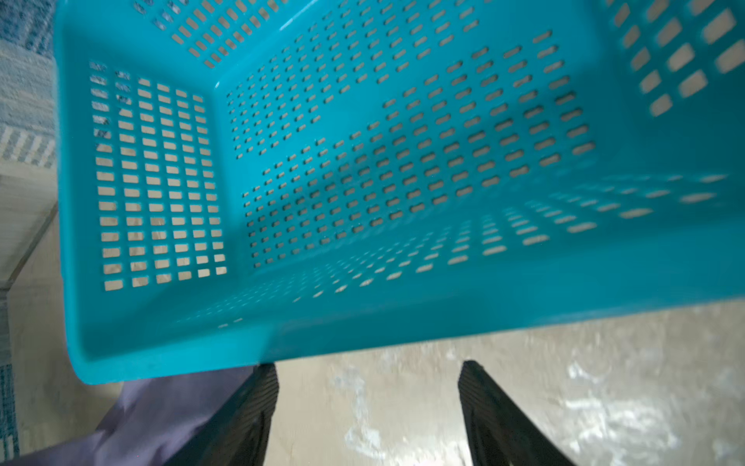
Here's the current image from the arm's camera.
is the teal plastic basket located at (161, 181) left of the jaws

yep

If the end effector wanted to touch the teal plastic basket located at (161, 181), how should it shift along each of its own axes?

left 0.162 metres / up 0.029 metres / forward 0.133 metres

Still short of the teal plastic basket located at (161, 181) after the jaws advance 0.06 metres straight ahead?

yep

